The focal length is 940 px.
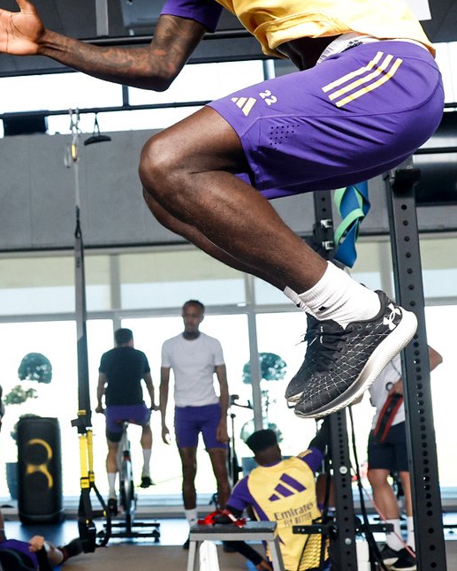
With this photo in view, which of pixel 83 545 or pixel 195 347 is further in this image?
pixel 195 347

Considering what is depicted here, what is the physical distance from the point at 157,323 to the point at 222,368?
2290mm

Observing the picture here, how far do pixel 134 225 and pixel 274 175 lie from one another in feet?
24.7

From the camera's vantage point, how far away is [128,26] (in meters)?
7.13

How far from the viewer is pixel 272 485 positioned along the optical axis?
4.47 m

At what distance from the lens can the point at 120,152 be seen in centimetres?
912

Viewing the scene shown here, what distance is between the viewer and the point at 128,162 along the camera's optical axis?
29.9 feet

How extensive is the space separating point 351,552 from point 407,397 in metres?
1.54

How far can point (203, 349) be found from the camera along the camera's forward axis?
692cm

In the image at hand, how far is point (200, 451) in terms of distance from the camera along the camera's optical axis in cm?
967

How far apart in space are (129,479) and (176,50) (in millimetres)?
5965

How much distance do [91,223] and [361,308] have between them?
7.60 metres

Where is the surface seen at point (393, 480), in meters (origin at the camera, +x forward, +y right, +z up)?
(7.43, 1.28, -1.50)

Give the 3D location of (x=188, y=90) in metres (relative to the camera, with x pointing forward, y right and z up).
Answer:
(8.92, -0.38, 1.88)

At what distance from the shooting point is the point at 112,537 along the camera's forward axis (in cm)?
702

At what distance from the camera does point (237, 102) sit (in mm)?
1533

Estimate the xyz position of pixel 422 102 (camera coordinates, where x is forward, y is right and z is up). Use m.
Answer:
(1.61, 0.34, 0.32)

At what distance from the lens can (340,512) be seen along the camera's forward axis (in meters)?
3.95

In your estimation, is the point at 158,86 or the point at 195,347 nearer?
the point at 158,86

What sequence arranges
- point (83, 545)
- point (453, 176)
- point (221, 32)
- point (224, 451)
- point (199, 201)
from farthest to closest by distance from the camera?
point (453, 176), point (224, 451), point (83, 545), point (221, 32), point (199, 201)

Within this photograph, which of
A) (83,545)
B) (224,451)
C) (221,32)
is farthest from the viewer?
(224,451)

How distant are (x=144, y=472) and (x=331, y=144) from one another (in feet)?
21.8

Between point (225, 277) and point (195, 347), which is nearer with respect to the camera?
point (195, 347)
